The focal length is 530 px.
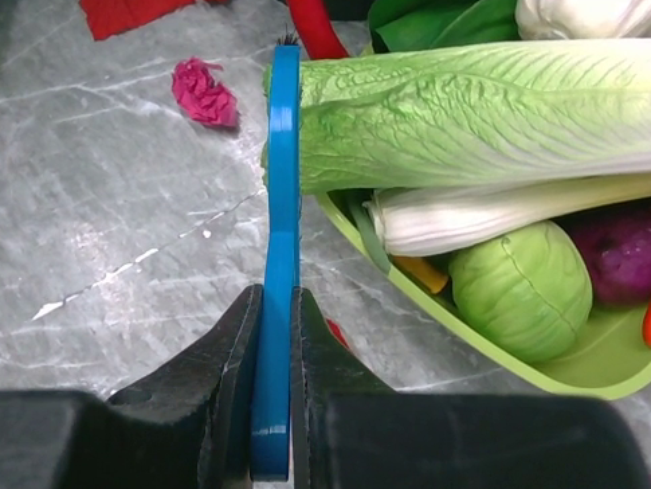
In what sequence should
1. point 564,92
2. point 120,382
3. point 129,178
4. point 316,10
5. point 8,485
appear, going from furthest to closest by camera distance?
point 129,178 → point 120,382 → point 316,10 → point 564,92 → point 8,485

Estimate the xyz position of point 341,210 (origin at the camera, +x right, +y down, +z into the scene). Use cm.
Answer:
(1.0, -2.3, 35.1)

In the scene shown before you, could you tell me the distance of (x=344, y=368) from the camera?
8.6cm

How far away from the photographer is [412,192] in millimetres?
332

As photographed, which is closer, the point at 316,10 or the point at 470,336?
the point at 316,10

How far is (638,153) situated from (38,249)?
0.424 m

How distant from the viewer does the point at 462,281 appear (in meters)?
0.355

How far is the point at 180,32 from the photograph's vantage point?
1.473 feet

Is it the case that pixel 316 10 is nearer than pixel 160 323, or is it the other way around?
pixel 316 10

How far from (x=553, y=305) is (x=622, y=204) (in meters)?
0.113

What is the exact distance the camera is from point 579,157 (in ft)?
0.960

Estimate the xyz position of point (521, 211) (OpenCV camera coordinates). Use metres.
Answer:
(0.123, -0.021, 0.339)

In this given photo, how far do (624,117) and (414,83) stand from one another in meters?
0.112

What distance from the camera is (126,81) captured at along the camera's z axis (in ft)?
1.443

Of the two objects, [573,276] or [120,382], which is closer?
[573,276]

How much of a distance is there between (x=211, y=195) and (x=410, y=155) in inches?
7.72

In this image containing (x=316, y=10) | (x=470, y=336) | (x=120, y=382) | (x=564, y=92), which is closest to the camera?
(x=564, y=92)

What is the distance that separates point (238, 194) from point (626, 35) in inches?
11.20

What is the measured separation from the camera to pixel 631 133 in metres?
0.287

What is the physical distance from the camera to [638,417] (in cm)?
41.2

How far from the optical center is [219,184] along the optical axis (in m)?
0.428

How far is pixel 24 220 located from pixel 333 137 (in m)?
0.287

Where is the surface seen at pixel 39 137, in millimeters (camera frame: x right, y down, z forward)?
(-242, -90, 429)
